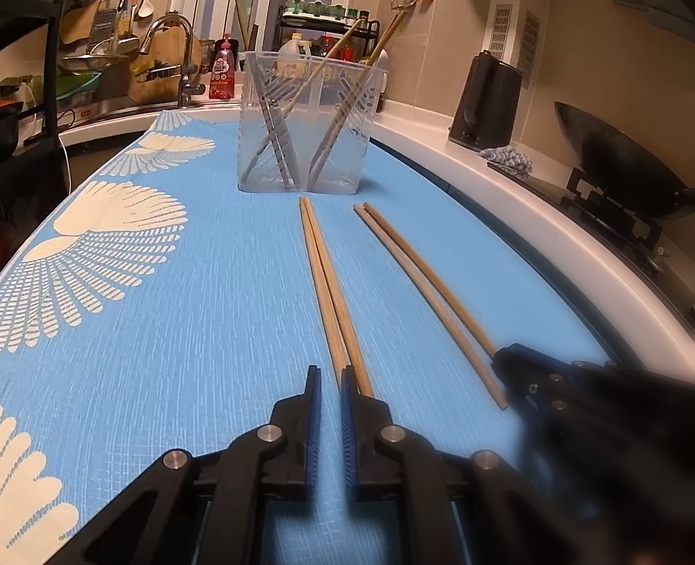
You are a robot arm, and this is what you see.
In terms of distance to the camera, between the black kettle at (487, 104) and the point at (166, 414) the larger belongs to the black kettle at (487, 104).
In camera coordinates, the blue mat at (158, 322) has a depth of 143 millimetres.
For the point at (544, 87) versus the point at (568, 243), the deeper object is the point at (544, 87).
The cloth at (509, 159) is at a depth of 554 millimetres.
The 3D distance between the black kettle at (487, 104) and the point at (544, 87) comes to 457 millimetres.
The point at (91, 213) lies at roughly 214 millimetres from the camera.
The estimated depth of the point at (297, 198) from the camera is 308 millimetres.
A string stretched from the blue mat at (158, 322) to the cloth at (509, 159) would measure 678 millimetres.
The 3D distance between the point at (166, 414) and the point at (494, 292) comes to 238 millimetres.
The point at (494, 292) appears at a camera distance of 228 millimetres.
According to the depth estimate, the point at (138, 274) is 170 millimetres from the camera.
